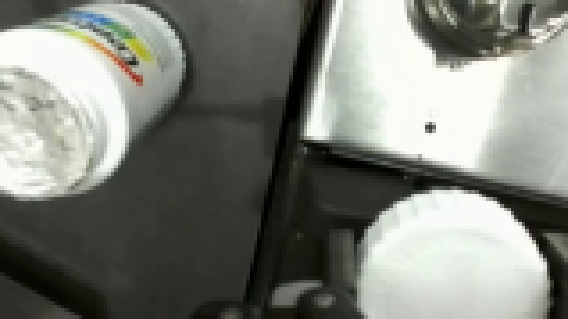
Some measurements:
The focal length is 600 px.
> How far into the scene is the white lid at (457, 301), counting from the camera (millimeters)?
153 mm
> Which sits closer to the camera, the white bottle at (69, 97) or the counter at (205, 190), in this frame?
The white bottle
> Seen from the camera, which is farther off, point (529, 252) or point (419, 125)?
Point (419, 125)
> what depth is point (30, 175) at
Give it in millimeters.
188 mm
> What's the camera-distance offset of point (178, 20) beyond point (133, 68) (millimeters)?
62 mm
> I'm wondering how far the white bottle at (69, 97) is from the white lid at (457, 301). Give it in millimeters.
122 mm
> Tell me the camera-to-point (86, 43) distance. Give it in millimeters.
196 mm
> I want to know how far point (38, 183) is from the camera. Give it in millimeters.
189 mm
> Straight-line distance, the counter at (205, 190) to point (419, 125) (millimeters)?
133 mm
